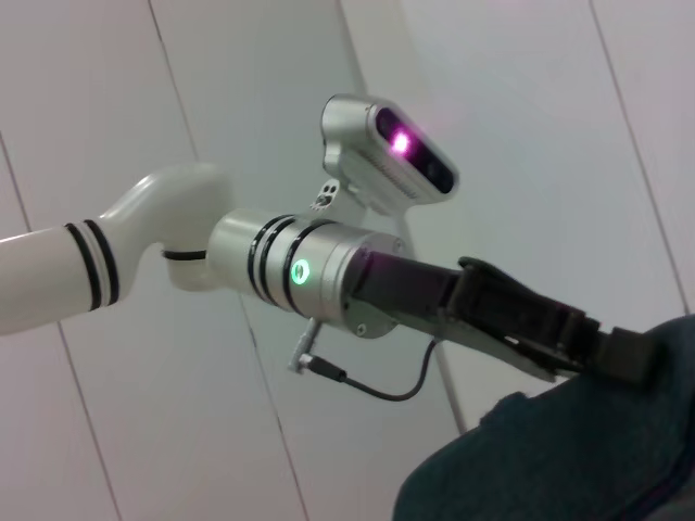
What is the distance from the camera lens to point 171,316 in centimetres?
146.5

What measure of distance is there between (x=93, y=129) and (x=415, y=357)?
0.864 m

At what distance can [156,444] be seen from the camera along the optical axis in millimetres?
1473

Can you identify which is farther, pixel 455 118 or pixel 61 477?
pixel 61 477

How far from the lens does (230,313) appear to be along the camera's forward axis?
1474 mm

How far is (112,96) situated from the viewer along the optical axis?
4.663 ft

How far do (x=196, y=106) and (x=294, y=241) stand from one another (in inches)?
45.78

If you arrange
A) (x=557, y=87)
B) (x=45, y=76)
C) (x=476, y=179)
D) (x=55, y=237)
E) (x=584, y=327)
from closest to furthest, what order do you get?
1. (x=584, y=327)
2. (x=55, y=237)
3. (x=557, y=87)
4. (x=476, y=179)
5. (x=45, y=76)

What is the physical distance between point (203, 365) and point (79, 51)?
2.376ft

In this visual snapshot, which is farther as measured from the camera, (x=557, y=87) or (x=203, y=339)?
(x=203, y=339)

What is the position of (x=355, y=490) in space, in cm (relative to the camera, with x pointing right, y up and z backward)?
(0.2, -52.0, -150.8)

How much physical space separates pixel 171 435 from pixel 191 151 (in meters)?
0.633

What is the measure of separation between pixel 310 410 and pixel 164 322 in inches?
14.99

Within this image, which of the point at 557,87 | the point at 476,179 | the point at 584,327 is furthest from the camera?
the point at 476,179

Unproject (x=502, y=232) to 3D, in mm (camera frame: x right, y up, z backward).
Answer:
(203, 41, -905)

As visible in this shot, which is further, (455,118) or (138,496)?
(138,496)

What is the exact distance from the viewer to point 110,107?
4.668 ft

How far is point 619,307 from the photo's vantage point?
0.693 meters

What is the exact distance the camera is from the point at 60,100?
141.2 cm

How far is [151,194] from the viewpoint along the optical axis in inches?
17.12

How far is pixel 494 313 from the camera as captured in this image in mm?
276

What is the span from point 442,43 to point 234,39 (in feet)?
2.207

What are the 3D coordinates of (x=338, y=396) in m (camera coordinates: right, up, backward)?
(-0.038, -0.305, -1.496)
